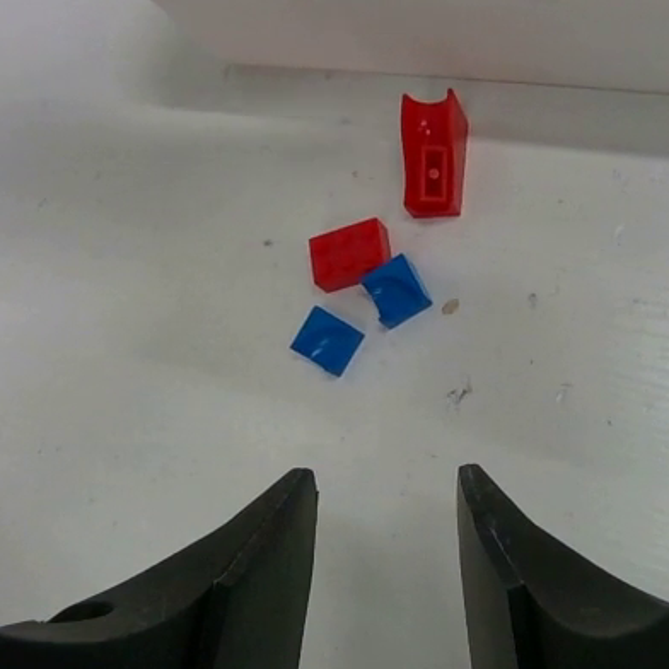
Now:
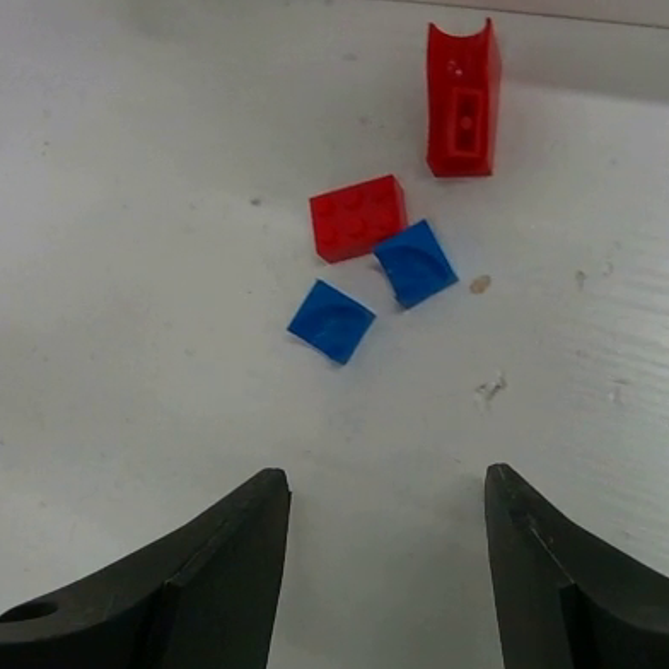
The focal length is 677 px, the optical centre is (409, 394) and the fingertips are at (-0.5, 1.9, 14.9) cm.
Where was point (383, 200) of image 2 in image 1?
[368, 239]
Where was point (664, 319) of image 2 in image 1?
[602, 332]
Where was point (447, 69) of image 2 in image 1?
[418, 130]
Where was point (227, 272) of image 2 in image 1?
[242, 302]
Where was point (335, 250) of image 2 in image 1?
[330, 281]
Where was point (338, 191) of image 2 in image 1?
[332, 233]
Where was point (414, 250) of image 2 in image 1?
[394, 279]
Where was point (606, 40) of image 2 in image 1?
[554, 100]
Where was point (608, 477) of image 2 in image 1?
[557, 466]
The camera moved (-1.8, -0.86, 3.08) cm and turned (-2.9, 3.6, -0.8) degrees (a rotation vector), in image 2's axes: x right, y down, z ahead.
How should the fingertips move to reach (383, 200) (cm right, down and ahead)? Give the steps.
In image 1: (368, 239)
Lens distortion: small
Without the rotation = (368, 239) rotated by (2.9, -3.6, 0.8) degrees = (327, 201)
Parallax in x = 327 - 383 = -56 px
Pixels from centre = 327 - 409 = -82 px
Depth = (focal length · move right - pixels from centre · move ahead) / parallax = (677 · (-1.8) - (-82) · 3.08) / (-56) = (-1218.6 - (-252.56)) / (-56) = -966.04 / (-56) = 17.3 cm
Right of the camera = (x - centre x) · depth / focal length = (383 - 409) · 17.3 / 677 = -0.7 cm
Down from the camera = (y - centre y) · depth / focal length = (200 - 394) · 17.3 / 677 = -5.0 cm
Offset = (right, down, depth) - fingertips = (-0.7, -5.0, 17.3) - (-0.5, 1.9, 14.9) = (-0.2, -6.9, 2.4) cm
Would the fingertips close on that exact spot? no
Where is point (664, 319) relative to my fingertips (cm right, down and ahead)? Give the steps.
In image 1: (602, 332)
Lens distortion: small
Without the rotation = (602, 332) rotated by (2.9, -3.6, 0.8) degrees = (559, 301)
Parallax in x = 559 - 664 = -105 px
Pixels from centre = 559 - 409 = 150 px
Depth = (focal length · move right - pixels from centre · move ahead) / parallax = (677 · (-1.8) - 150 · 3.08) / (-105) = (-1218.6 - 462) / (-105) = -1680.6 / (-105) = 16.0 cm
Right of the camera = (x - centre x) · depth / focal length = (664 - 409) · 16.0 / 677 = 6.0 cm
Down from the camera = (y - centre y) · depth / focal length = (319 - 394) · 16.0 / 677 = -1.8 cm
Offset = (right, down, depth) - fingertips = (6.0, -1.8, 16.0) - (-0.5, 1.9, 14.9) = (6.5, -3.7, 1.1) cm
Would the fingertips close on that exact spot? no
